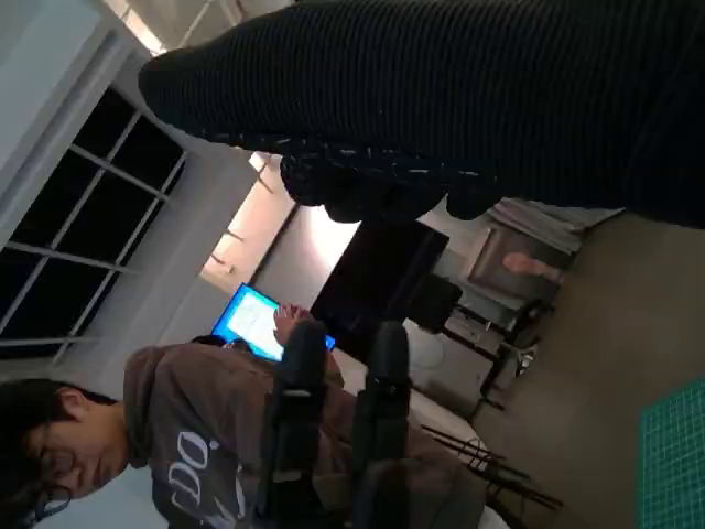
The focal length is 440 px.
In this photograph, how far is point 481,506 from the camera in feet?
2.20

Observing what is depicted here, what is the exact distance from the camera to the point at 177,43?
2.63m

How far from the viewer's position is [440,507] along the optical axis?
0.67m

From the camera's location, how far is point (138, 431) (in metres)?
0.74

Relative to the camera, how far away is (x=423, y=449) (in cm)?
73.9

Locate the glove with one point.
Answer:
[463,98]

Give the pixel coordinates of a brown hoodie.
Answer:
(186, 430)

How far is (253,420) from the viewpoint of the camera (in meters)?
0.68
